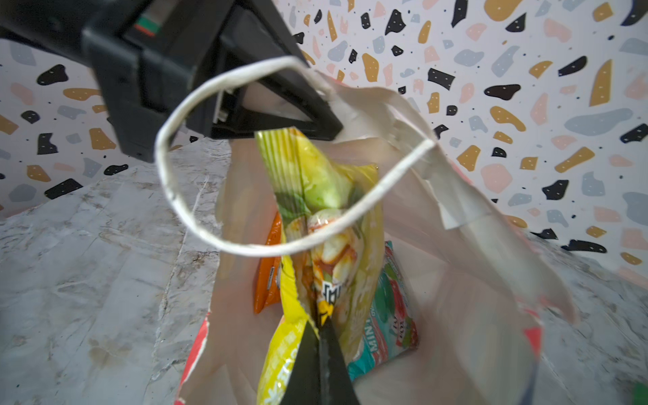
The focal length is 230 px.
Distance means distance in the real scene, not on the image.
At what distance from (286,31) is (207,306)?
0.336 meters

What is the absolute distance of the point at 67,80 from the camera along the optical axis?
0.443 m

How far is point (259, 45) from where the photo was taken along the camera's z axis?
0.324ft

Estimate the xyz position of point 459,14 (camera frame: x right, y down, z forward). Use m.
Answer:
(0.243, -0.303, 0.391)

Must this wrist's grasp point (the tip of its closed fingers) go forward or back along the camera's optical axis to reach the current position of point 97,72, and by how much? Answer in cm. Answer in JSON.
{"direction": "back", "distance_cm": 2.5}

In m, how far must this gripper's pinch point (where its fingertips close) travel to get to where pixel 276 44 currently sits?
0.123

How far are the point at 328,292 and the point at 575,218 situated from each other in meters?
0.576

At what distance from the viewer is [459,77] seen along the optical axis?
433 mm

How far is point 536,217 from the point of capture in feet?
1.502

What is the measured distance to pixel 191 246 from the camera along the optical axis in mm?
390

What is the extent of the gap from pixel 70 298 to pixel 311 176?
446 mm

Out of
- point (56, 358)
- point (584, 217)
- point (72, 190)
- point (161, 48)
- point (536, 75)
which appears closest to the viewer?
point (161, 48)

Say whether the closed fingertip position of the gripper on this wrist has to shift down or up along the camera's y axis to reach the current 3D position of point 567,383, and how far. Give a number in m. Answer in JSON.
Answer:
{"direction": "down", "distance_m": 0.161}

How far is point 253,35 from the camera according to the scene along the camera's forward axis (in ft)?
0.321

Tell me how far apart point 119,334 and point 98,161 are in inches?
16.96

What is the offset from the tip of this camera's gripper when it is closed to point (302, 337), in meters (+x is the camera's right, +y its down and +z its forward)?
(-0.005, -0.005, -0.013)

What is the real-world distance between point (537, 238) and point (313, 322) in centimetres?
57.5

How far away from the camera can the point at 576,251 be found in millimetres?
437

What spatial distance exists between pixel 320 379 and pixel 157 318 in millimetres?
345

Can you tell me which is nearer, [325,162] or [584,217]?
[325,162]

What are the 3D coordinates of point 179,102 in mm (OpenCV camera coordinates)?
(-50, -33, 81)

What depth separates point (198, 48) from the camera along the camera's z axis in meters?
0.078

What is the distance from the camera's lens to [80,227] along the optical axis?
1.326 feet

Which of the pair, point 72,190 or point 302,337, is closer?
point 302,337

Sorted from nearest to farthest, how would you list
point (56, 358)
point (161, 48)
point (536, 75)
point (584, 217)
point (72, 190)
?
1. point (161, 48)
2. point (56, 358)
3. point (536, 75)
4. point (584, 217)
5. point (72, 190)

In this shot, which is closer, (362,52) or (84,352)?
(84,352)

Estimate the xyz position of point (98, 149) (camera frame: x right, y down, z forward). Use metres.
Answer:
(-0.511, -0.112, 0.522)
